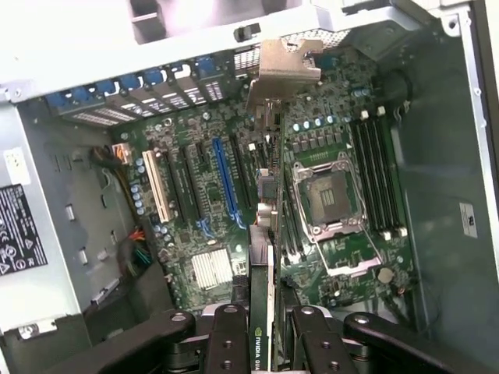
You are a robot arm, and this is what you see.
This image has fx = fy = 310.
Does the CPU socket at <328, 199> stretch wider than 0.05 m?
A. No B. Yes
B.
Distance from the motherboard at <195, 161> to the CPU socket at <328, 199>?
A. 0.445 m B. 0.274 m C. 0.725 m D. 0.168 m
D.
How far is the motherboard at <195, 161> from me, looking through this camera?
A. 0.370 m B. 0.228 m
A.
